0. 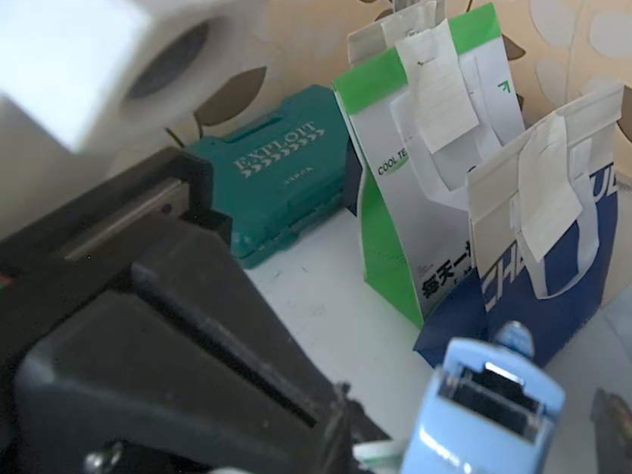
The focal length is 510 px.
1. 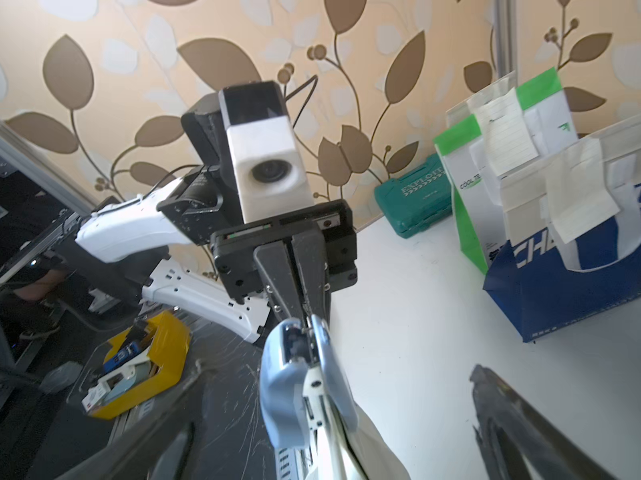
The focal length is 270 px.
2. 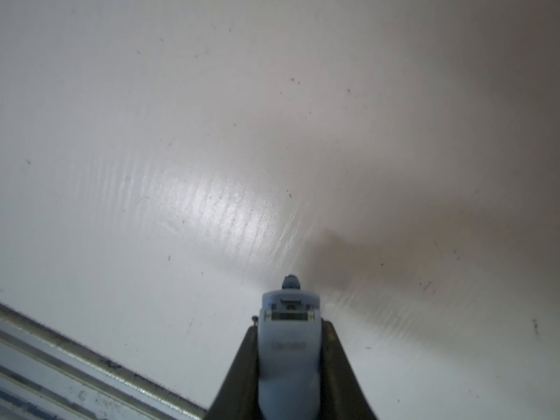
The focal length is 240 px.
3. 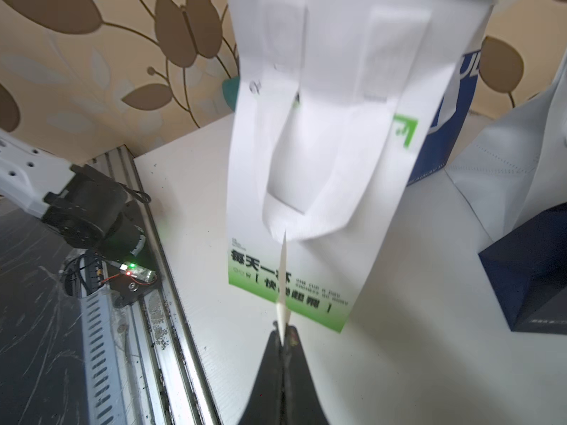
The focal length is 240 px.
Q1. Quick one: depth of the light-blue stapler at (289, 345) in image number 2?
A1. Roughly 2.7 inches

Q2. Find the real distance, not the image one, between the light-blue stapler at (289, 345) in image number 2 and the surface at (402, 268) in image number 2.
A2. Roughly 3.0 inches

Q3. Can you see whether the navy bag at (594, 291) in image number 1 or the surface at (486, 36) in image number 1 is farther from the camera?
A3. The surface at (486, 36) in image number 1

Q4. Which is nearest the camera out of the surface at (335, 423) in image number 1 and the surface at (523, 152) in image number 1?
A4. The surface at (335, 423) in image number 1

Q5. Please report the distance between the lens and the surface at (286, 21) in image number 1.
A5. Roughly 21.2 inches

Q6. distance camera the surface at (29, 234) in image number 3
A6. Roughly 18.2 inches

